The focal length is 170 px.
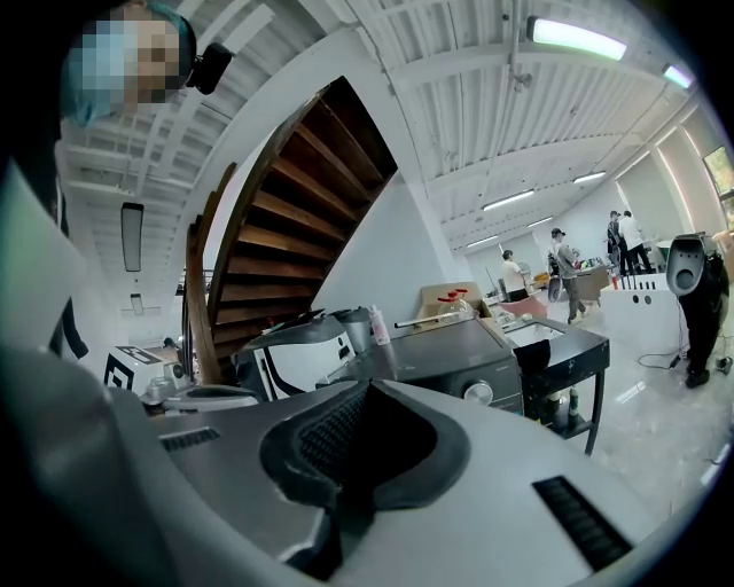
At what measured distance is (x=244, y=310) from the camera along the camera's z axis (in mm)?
1557

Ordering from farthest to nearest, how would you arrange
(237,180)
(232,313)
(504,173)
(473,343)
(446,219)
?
(446,219)
(504,173)
(232,313)
(237,180)
(473,343)

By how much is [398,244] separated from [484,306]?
1.088 m

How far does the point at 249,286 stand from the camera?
4.835 ft

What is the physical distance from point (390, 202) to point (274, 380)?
2010 mm

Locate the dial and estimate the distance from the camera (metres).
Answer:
(478, 393), 0.308 metres

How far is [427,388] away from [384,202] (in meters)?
2.008

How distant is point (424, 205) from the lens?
2066mm

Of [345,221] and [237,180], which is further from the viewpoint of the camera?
[345,221]

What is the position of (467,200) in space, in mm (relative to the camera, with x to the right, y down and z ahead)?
(1970, -1912, 2990)

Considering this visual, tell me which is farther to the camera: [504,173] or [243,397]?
[504,173]

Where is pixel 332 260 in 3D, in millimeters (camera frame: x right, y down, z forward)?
(-472, -419, 2112)

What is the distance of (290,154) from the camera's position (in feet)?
3.248

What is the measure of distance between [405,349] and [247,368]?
87.0cm

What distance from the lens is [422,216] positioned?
70.24 inches

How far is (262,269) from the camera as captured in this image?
4.659 feet

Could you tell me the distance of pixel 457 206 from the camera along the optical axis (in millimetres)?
3217

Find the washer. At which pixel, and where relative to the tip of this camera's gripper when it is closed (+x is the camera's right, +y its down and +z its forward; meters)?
[436,350], offset (0.231, 0.135, 0.442)

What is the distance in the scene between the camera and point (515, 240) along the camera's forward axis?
4489mm
